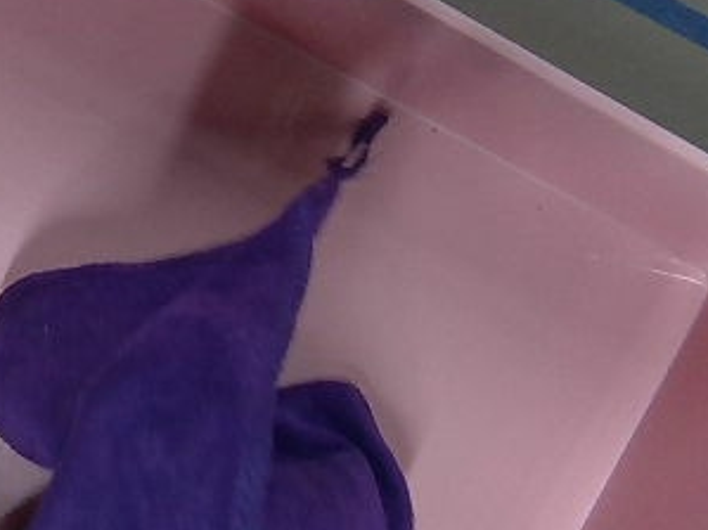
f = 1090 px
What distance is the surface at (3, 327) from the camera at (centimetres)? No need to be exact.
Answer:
Maybe 34 cm.
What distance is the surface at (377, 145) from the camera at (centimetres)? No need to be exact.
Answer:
Maybe 38 cm.
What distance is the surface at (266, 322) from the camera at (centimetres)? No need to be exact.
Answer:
Maybe 29 cm.
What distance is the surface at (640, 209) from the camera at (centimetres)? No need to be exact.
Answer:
Maybe 38 cm.
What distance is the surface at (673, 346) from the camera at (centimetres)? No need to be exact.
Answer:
Maybe 42 cm.
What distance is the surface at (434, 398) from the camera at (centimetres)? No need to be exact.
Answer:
Maybe 40 cm.
